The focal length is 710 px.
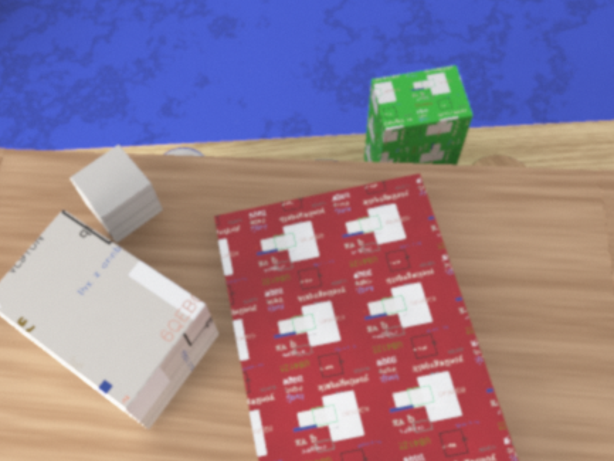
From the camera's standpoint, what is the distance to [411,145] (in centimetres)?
77.8

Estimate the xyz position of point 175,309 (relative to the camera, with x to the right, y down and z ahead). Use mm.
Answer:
(-79, 48, 424)

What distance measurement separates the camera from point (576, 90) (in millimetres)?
1839

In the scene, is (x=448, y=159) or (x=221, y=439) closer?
(x=221, y=439)

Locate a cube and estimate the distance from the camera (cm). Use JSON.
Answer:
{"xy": [116, 193], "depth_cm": 48.1}

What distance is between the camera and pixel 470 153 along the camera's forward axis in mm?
914

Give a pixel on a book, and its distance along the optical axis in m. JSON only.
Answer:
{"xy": [362, 365], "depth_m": 0.460}

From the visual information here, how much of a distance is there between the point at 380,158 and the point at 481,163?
105 mm

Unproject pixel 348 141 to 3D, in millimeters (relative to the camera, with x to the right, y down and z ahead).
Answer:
(52, -115, 926)

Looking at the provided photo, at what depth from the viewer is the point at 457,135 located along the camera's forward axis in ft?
2.543

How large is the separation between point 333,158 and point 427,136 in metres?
0.175

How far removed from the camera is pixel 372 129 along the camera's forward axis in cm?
81.6

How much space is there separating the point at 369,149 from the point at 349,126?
96.4cm

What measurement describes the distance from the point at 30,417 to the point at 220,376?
128 millimetres

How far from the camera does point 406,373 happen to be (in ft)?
1.500

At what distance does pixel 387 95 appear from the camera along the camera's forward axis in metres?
0.758

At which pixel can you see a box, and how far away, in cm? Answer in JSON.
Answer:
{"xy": [105, 317], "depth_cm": 42.2}

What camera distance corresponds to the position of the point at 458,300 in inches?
18.79
